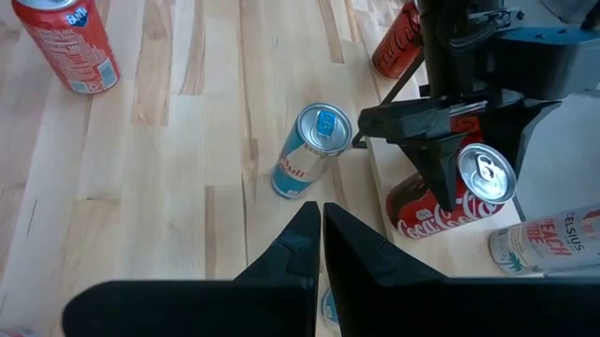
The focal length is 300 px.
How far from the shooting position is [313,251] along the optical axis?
0.229 ft

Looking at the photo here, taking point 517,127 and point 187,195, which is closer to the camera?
point 517,127

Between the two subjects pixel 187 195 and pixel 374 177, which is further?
pixel 374 177

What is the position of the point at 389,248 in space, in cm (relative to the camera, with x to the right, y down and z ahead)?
(2.1, 1.9, 7.1)

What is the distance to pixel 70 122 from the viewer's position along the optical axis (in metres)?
0.35

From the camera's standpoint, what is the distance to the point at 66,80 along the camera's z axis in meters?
0.34

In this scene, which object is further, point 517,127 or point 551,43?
point 517,127

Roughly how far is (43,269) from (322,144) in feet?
0.95

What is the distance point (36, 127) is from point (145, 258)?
0.20m

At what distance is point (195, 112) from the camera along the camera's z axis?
0.40 m

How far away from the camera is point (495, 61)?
208 mm

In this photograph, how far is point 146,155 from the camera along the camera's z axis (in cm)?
35.5

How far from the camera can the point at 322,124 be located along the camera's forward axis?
10.73 inches

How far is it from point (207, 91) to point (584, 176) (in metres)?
2.35

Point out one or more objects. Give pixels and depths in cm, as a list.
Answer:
- shelf (450, 252): 35.2 cm
- red cola can (431, 212): 28.3 cm

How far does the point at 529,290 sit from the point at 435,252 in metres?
0.35

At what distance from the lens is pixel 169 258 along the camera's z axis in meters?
0.32

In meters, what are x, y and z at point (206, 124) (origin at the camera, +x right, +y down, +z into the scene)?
(-0.118, -0.055, 0.392)
